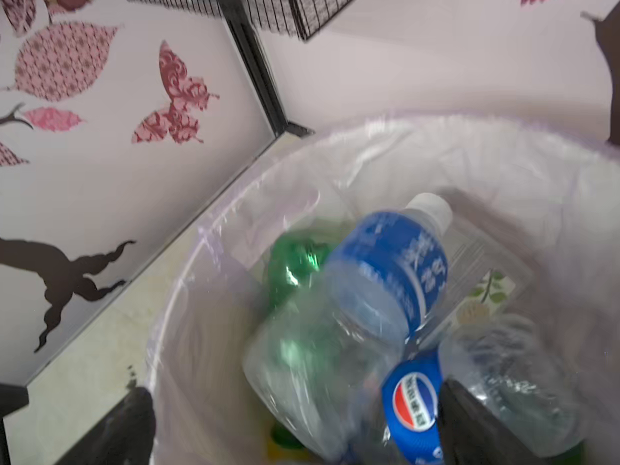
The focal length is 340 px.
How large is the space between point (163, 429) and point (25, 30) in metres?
0.525

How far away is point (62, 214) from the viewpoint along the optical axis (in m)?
0.552

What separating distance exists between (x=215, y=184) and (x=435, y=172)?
0.593 metres

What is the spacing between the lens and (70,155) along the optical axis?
0.522m

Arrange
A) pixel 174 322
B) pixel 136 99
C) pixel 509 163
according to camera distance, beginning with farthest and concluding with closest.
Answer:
pixel 136 99 > pixel 509 163 > pixel 174 322

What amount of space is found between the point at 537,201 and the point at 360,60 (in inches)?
14.91

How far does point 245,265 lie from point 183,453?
113 mm

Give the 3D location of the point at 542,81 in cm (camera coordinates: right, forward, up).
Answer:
(25.3, 37.0, 15.5)

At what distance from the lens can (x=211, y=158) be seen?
71.4 centimetres

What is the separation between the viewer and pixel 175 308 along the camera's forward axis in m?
0.198

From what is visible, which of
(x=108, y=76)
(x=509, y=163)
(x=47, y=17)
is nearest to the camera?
(x=509, y=163)

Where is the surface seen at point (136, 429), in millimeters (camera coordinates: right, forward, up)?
(-45, 88, -47)

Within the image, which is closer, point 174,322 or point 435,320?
point 174,322

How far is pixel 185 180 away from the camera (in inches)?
27.27

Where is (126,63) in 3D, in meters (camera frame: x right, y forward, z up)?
(-0.300, 0.518, 0.259)

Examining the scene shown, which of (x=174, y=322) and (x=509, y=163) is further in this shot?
(x=509, y=163)

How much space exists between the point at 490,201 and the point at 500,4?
228 millimetres

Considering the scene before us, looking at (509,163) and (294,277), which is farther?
(294,277)

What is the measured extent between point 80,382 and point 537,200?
2.148 feet

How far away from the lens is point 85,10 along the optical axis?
45.1 cm

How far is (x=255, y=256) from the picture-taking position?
10.13 inches

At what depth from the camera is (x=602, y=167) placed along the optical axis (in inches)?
6.85

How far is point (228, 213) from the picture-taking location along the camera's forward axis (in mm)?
228
